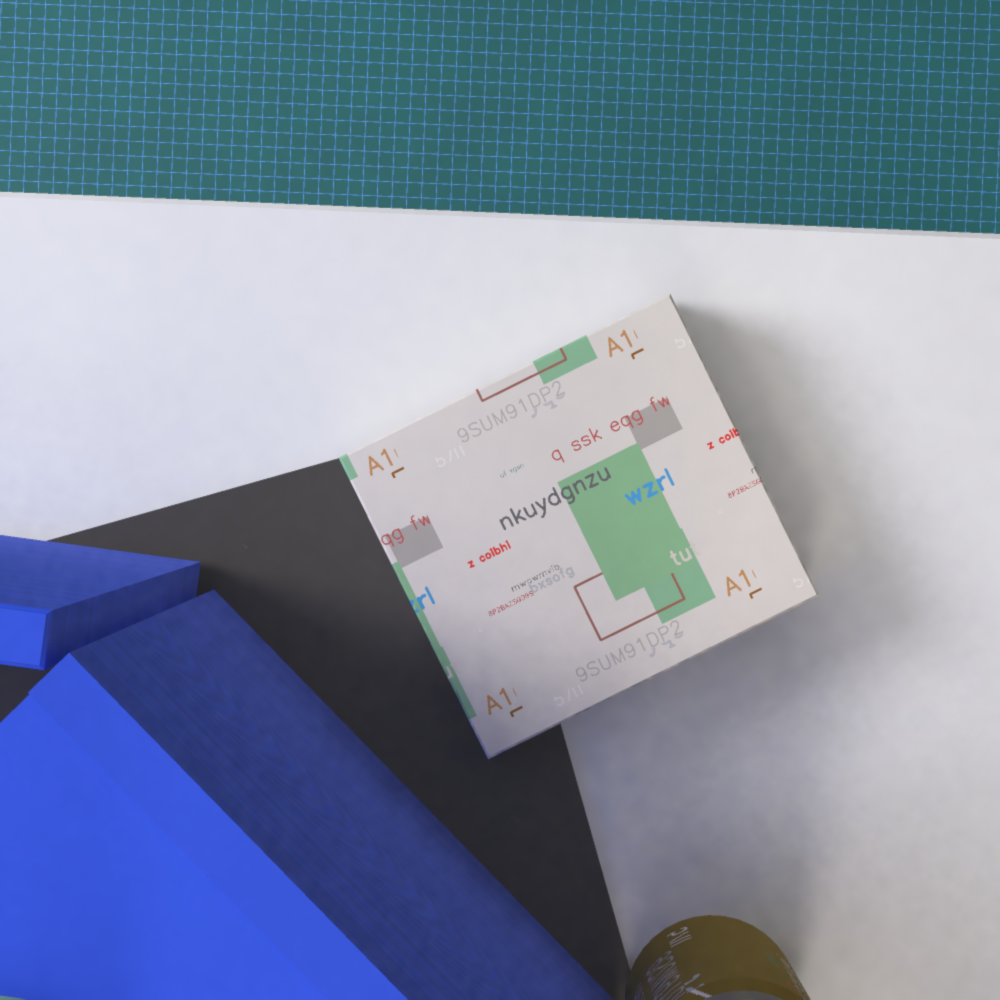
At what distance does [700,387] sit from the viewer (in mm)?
778

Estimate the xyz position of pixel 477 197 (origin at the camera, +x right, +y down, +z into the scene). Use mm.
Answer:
(-16, -216, 1649)

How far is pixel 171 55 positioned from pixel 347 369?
2.950ft

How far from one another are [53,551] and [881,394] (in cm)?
29.0

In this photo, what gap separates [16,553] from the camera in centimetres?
71.9

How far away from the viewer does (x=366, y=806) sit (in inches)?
27.82

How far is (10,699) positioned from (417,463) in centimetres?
16.8

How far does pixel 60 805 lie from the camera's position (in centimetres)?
53.7

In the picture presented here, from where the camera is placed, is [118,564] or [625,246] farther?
[625,246]

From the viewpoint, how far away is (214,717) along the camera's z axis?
0.619 m

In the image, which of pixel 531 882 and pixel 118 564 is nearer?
pixel 118 564

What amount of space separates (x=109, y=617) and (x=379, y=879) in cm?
10.2

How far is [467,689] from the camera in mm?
779

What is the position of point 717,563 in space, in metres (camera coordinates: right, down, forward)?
(0.073, 0.021, 0.778)

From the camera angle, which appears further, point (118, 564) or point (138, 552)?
point (138, 552)

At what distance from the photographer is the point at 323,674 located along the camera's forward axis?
809mm

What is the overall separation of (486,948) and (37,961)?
7.01 inches

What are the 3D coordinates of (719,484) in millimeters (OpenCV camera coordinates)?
(74, -5, 778)

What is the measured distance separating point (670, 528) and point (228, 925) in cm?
28.4

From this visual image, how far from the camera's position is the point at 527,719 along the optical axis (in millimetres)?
779

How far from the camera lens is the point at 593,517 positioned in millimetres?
778
